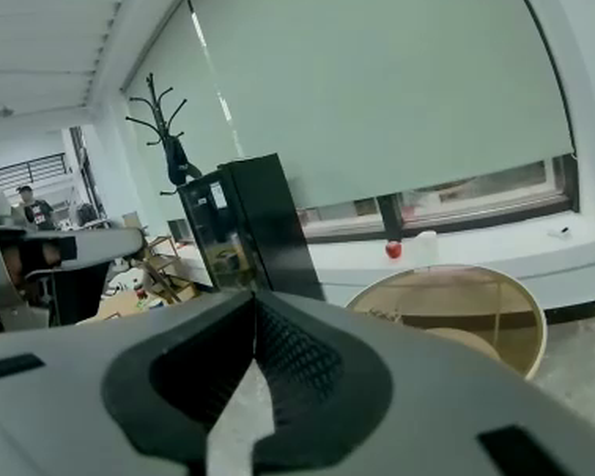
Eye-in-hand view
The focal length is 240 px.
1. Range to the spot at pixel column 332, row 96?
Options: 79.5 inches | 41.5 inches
41.5 inches
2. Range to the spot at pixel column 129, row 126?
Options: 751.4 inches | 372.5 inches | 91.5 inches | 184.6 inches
91.5 inches
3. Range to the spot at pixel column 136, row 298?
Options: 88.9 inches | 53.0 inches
53.0 inches
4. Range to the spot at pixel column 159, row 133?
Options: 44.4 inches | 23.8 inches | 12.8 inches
44.4 inches
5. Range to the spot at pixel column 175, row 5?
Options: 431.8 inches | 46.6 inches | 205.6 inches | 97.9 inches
46.6 inches
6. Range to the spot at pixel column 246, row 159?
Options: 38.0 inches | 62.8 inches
38.0 inches
